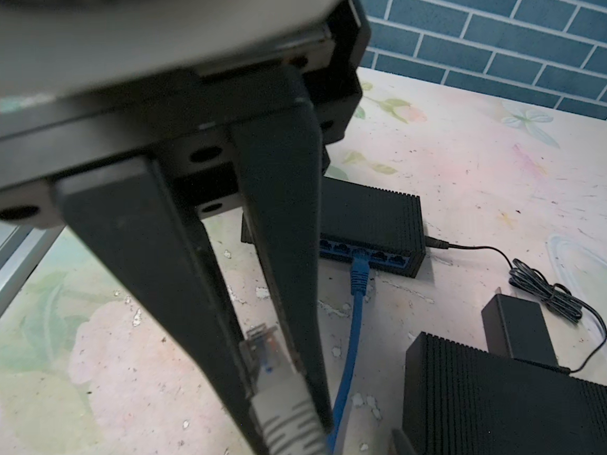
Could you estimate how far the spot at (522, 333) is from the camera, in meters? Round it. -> 0.23 meters.
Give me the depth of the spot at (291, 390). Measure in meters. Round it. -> 0.08 meters.
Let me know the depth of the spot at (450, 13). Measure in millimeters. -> 542 millimeters.
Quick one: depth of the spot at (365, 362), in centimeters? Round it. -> 23 centimeters.
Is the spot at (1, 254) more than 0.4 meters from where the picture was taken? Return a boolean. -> False
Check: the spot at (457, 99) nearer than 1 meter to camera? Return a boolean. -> True
